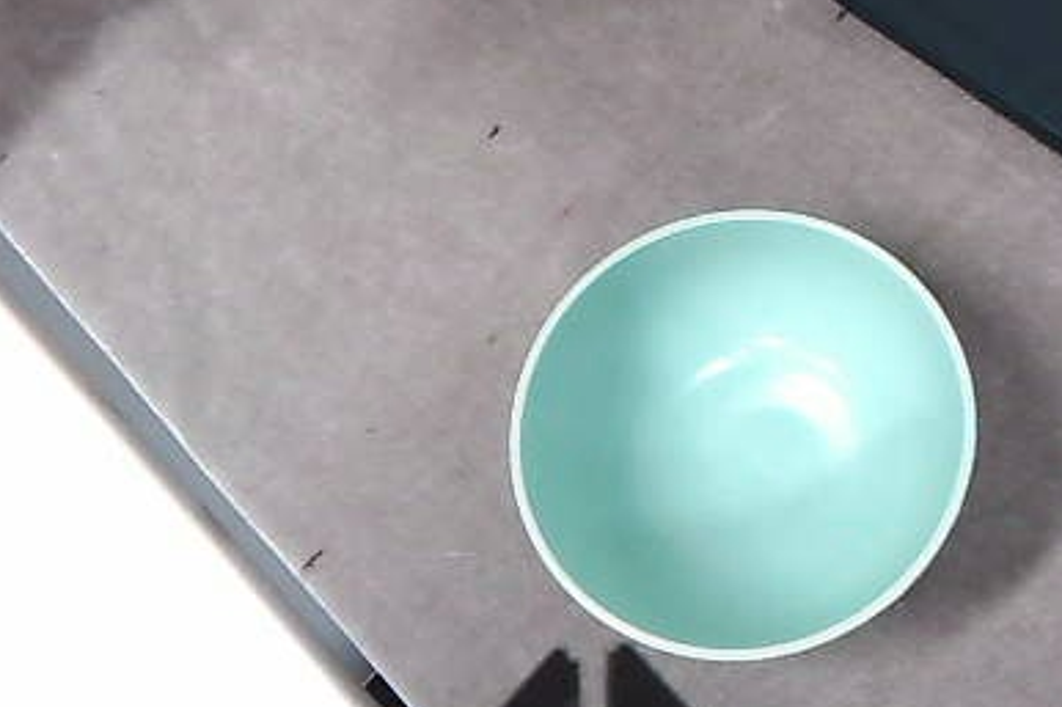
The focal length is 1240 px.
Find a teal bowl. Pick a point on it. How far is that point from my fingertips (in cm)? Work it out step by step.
Where the fingertips would meet: pixel (595, 690), depth ≈ 12.3 cm
Teal bowl: pixel (744, 422), depth ≈ 37.3 cm
Forward = object depth - fingertip depth = 37.3 - 12.3 = 25.0 cm
Right of the fingertips ≈ 4.7 cm
Down from the fingertips ≈ -2.1 cm
Straight-line distance = √(forward² + right² + down²) = √(25.0² + 4.7² + (-2.1)²) = 25.5 cm
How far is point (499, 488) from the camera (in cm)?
39.2
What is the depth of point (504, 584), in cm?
38.1
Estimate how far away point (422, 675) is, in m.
0.38
